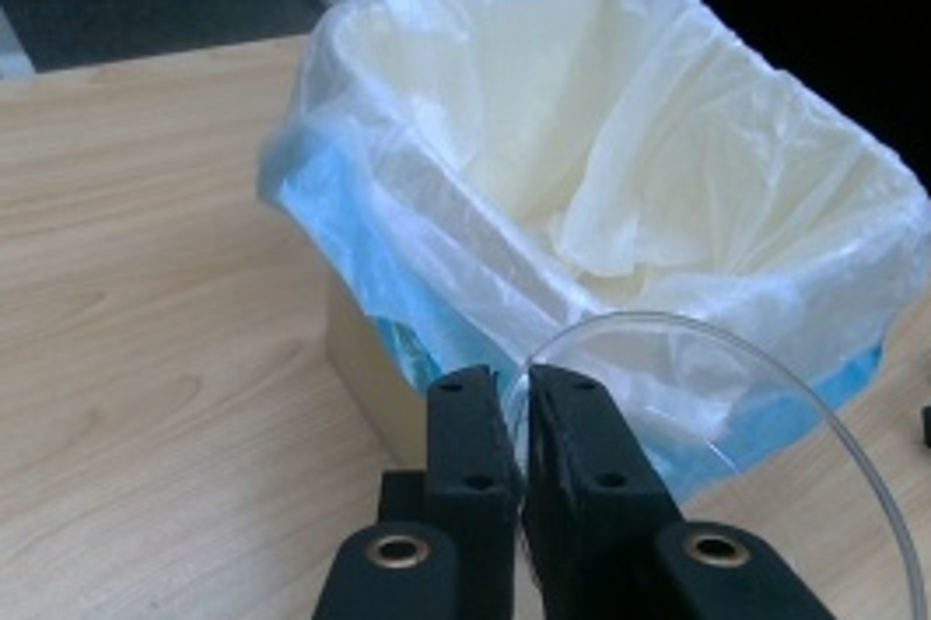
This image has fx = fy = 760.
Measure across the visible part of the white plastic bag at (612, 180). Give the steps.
Physical span ≈ 21.0 cm
Opposite edges: (264, 169), (922, 191)
Apparent span = √((922 - 264)² + (191 - 169)²) = 658 px
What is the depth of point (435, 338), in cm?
19.1
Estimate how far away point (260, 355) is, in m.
0.336
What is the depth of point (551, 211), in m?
0.368
